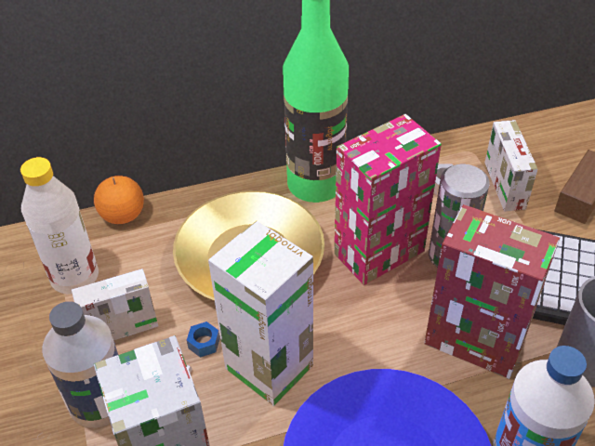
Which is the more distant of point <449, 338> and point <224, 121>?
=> Probably point <224, 121>.
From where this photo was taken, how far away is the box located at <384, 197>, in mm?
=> 838 mm.
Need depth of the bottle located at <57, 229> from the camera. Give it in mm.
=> I'd say 851 mm.
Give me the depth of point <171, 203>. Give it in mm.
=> Looks like 1030 mm.
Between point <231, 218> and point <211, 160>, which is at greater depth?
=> Point <211, 160>, I'd say.
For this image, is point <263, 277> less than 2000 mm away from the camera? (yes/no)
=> Yes.
